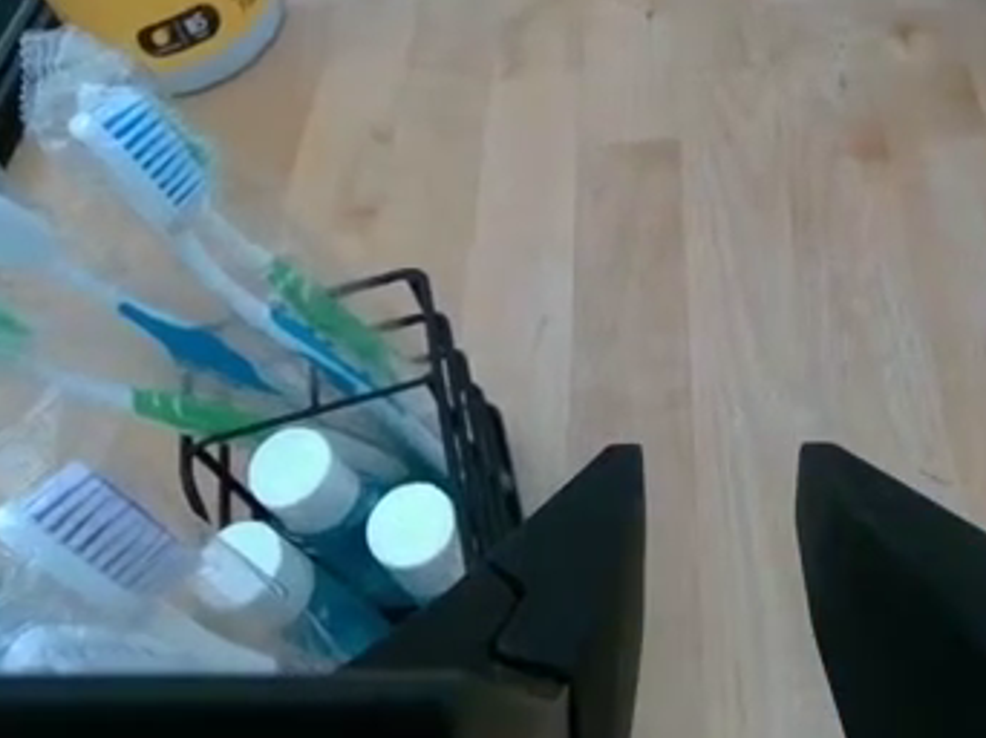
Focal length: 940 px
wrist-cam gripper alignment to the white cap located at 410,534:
Left 6.4 cm; down 7.4 cm.
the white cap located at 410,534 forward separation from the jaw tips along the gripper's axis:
10.0 cm.
